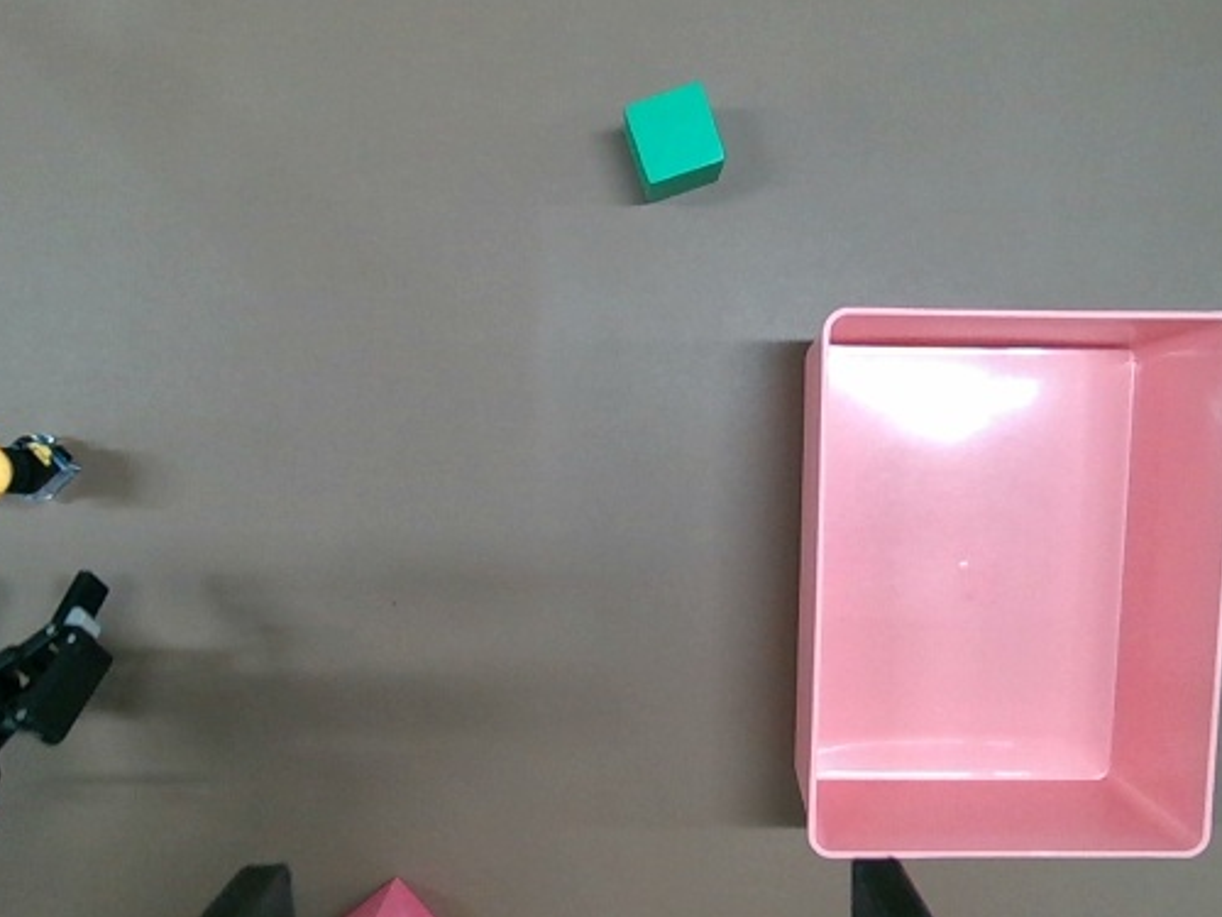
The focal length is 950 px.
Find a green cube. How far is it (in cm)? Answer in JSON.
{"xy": [670, 128], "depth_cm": 57.1}
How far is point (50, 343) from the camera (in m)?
0.629
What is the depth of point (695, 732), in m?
0.658
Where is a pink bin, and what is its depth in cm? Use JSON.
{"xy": [1017, 475], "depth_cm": 63.7}
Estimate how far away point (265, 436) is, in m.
0.636
